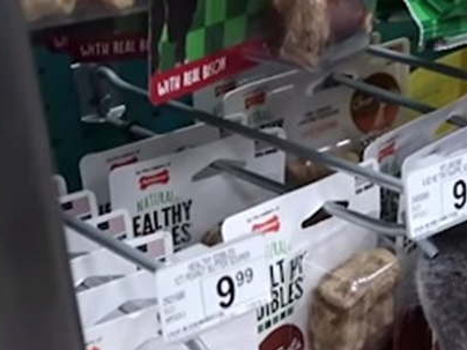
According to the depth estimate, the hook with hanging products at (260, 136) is 1076 millimetres from the camera.
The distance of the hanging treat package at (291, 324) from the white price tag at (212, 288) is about 104 millimetres.
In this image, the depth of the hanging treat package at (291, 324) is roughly 1056 millimetres.
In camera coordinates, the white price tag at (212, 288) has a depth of 957 millimetres.
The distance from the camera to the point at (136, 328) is 969 millimetres.
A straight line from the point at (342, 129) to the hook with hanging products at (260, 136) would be 117 millimetres long.
